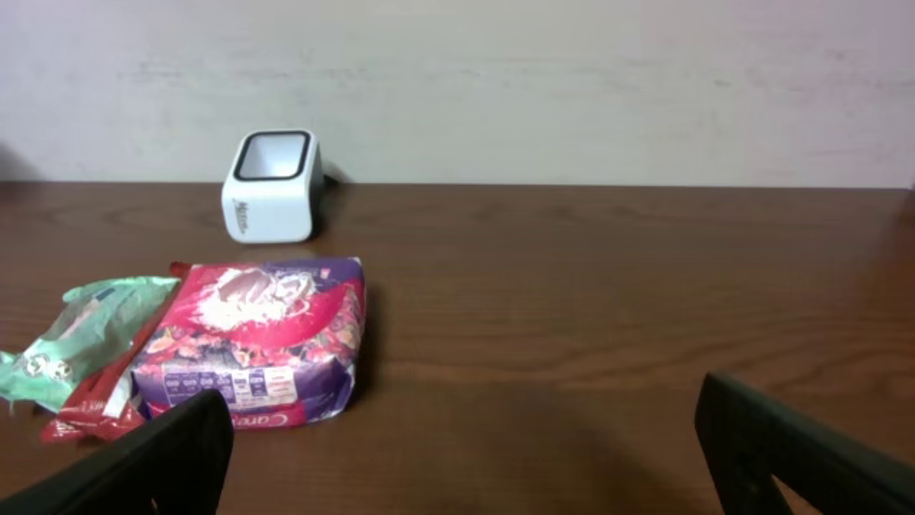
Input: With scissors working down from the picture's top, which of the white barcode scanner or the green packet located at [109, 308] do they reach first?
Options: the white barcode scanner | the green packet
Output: the white barcode scanner
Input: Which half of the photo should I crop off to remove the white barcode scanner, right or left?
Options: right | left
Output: left
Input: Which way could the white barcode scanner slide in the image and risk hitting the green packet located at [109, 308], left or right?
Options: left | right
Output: left
